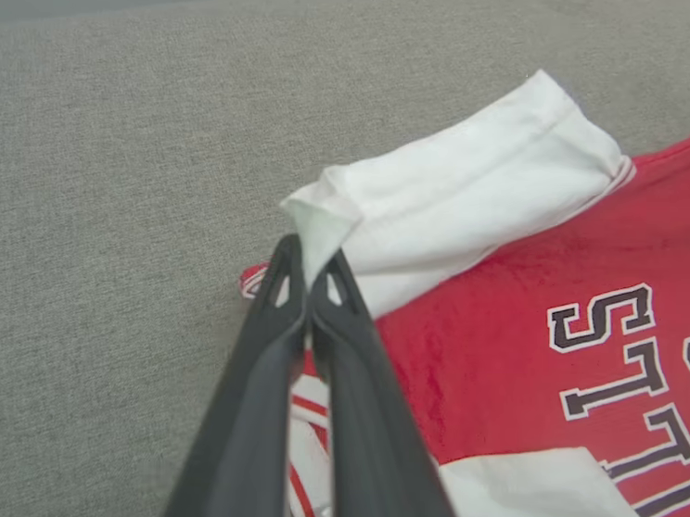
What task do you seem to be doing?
Folding a shirt
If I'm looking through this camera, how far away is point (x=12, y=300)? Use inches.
7.4
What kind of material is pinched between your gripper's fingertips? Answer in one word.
Fabric
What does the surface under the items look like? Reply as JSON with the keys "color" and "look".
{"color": "grey", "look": "fabric-like"}
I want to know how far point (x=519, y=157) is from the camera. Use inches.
5.5
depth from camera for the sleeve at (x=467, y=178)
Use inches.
5.1
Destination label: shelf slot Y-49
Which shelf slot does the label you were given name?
Slot Y-49
